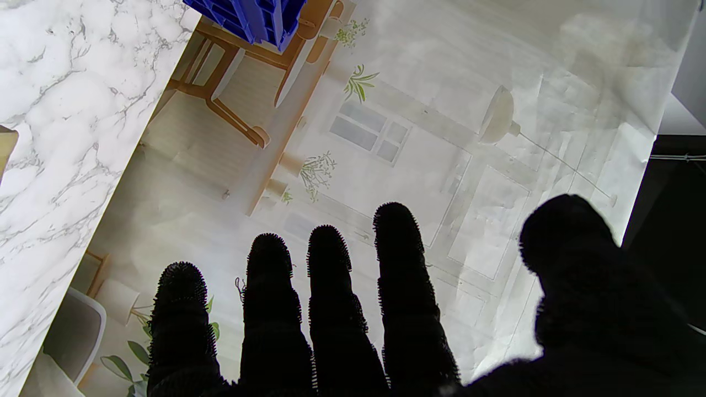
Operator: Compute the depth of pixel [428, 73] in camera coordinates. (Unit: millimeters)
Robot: 643 mm
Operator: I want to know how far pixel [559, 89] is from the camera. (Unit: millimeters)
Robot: 694 mm
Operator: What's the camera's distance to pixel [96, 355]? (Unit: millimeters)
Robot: 538 mm
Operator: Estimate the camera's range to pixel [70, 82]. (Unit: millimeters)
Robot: 269 mm
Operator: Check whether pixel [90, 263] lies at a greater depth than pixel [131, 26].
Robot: yes
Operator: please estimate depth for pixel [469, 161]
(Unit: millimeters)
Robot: 645 mm
